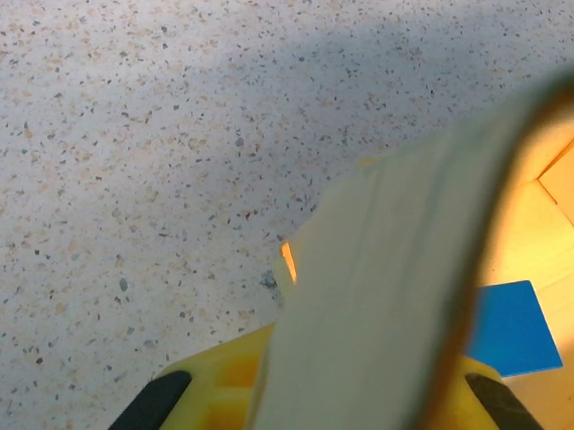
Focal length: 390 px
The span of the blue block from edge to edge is 1.1 in.
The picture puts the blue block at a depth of 5.6 in.
